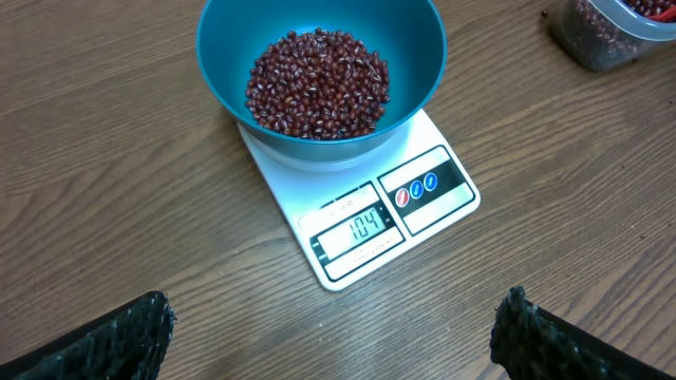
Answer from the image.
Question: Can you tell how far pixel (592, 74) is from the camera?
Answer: About 360mm.

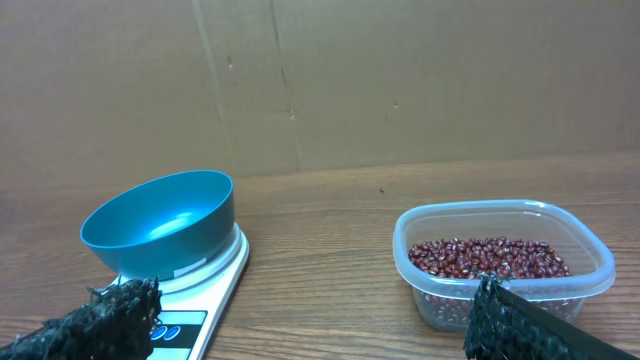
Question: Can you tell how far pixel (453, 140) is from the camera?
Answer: About 577mm.

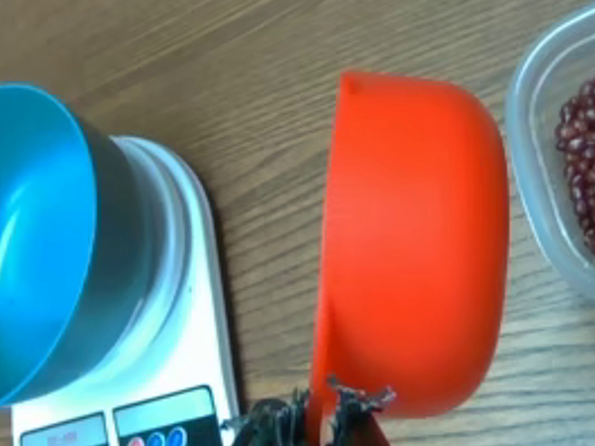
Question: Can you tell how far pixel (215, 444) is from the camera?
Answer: About 375mm.

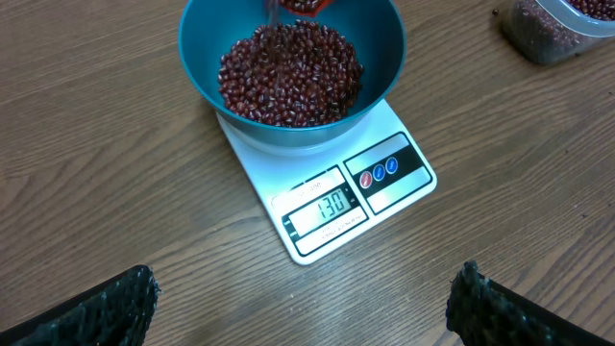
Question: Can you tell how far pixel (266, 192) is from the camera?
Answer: About 267mm.

